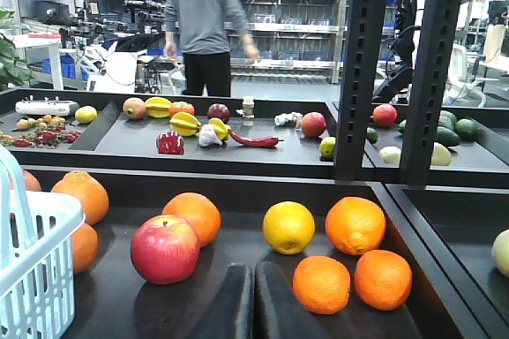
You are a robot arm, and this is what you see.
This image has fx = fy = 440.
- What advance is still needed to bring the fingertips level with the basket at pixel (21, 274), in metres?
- 0.217m
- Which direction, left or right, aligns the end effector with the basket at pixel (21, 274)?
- left
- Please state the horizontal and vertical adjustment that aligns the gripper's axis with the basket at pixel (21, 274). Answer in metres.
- left: 0.188m / down: 0.130m
